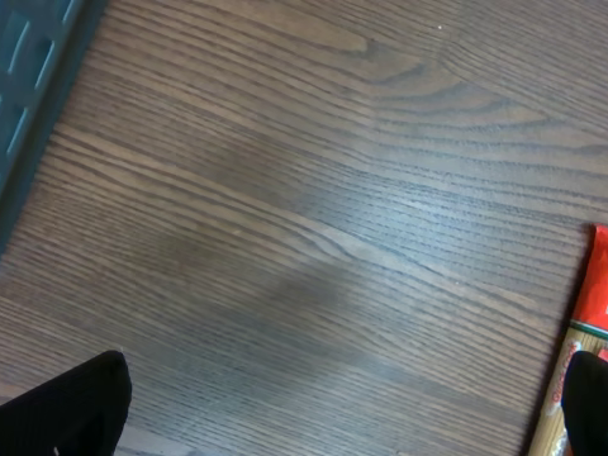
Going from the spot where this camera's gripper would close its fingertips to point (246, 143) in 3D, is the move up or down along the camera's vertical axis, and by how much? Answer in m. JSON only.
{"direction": "up", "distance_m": 0.087}

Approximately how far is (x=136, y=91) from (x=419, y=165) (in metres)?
0.19

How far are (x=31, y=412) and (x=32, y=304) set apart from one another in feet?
0.77

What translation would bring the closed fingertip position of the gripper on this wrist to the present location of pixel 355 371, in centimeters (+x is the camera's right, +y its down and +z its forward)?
(2.6, 5.9, 16.8)

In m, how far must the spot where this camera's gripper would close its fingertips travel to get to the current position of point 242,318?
0.18

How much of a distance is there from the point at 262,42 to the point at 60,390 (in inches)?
9.51

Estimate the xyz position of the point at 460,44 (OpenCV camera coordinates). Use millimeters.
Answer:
(104, -122, 264)

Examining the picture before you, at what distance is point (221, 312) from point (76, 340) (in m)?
0.09

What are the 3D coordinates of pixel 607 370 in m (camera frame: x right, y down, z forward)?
(0.059, 0.028, 0.074)

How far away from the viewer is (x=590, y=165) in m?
0.26

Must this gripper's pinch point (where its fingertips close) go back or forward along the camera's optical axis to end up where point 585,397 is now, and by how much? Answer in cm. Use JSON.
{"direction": "back", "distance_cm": 1.7}

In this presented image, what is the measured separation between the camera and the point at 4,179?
23.1 centimetres

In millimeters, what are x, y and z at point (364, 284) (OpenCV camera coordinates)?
(39, 36, 263)

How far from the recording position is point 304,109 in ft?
0.87

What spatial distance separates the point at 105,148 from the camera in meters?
0.27

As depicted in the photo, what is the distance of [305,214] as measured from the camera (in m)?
0.26

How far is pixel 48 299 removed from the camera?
0.27 m

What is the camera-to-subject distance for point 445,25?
26.4 centimetres

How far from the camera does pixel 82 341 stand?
266mm

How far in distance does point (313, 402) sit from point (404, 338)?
7.1cm

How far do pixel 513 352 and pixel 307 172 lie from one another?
7.12 inches

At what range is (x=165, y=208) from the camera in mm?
266
